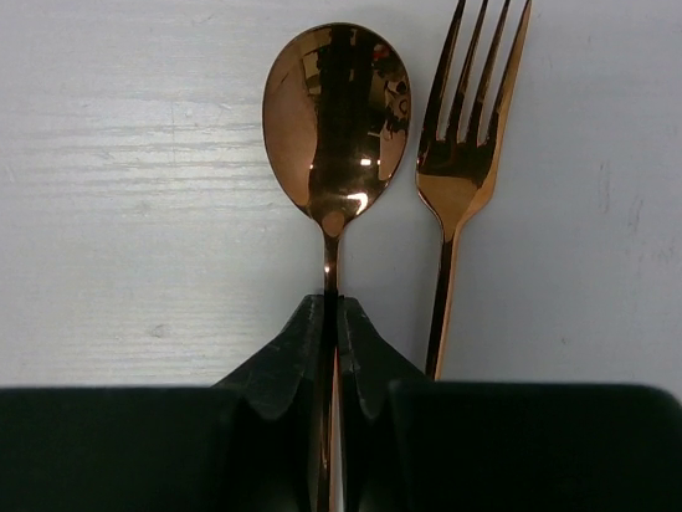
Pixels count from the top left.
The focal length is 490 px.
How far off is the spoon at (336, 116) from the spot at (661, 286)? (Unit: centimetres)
11.1 cm
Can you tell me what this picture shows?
A black gripper is closed around the handle of a shiny copper-coloured spoon, with a matching fork beside it on a pale wood-grain surface.
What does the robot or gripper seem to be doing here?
The gripper seems to be grasping a spoon by its handle.
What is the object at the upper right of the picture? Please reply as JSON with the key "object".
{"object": "fork"}
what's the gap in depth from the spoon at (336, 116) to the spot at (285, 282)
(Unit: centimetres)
2.9 cm
